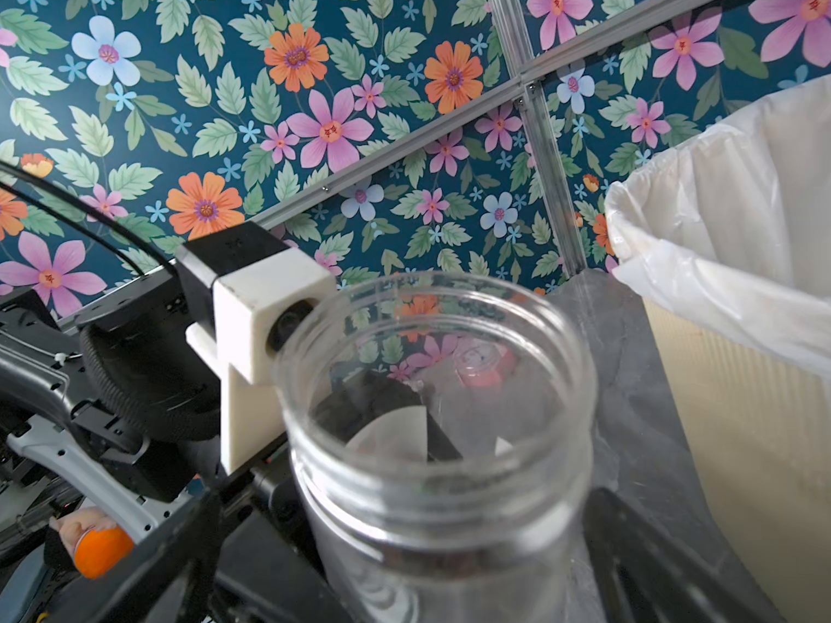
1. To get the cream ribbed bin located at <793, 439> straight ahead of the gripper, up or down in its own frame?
down
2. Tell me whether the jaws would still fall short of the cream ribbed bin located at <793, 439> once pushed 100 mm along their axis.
no
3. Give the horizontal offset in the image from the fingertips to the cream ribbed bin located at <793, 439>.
18.5 cm right
